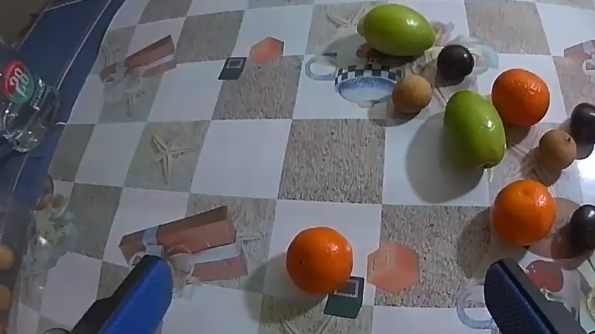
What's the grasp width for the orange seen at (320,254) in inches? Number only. 1.4
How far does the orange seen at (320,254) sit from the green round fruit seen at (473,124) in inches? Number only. 4.4
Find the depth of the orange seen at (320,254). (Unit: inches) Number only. 7.3
